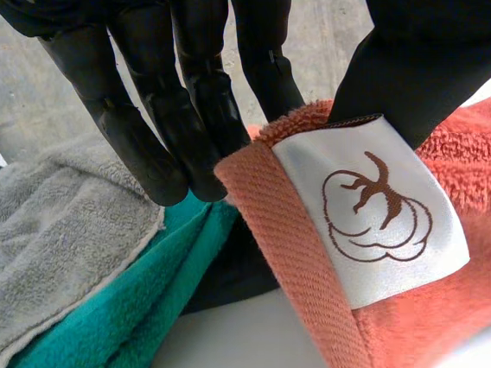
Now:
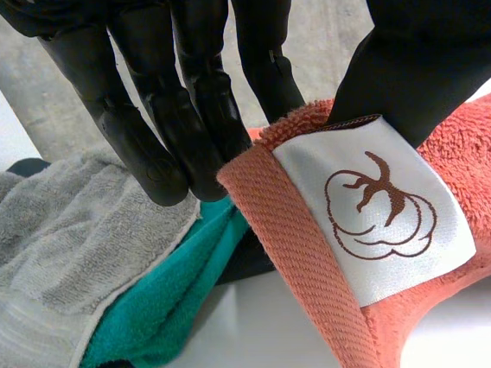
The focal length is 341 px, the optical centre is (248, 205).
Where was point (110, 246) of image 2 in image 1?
[45, 266]
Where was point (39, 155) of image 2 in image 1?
[1, 162]
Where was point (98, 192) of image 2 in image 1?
[48, 199]
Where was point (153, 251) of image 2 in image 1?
[97, 272]
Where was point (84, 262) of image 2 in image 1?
[7, 286]
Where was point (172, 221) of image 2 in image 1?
[128, 233]
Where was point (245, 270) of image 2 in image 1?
[222, 296]
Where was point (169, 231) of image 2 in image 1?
[122, 246]
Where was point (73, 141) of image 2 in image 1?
[44, 147]
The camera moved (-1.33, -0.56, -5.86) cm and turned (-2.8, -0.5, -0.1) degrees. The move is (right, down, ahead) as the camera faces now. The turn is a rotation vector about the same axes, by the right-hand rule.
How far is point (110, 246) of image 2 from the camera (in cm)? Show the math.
Match in image 1: (45, 266)
Lens distortion: small
Without the rotation = (45, 266) rotated by (2.8, 0.5, 0.1) degrees = (50, 248)
Parallax in x = 50 − 110 = -60 px
Pixels from centre = 50 − 248 = -198 px
Depth = (focal length × move right − pixels from centre × move ahead) / parallax = (341 × (-1.33) − (-198) × (-5.86)) / (-60) = (-453.53 − 1160.28) / (-60) = -1613.81 / (-60) = 26.9 cm
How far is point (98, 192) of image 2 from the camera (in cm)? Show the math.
Match in image 1: (48, 199)
Lens distortion: small
Without the rotation = (48, 199) rotated by (2.8, 0.5, 0.1) degrees = (52, 182)
Parallax in x = 52 − 98 = -46 px
Pixels from centre = 52 − 248 = -196 px
Depth = (focal length × move right − pixels from centre × move ahead) / parallax = (341 × (-1.33) − (-196) × (-5.86)) / (-46) = (-453.53 − 1148.56) / (-46) = -1602.09 / (-46) = 34.8 cm
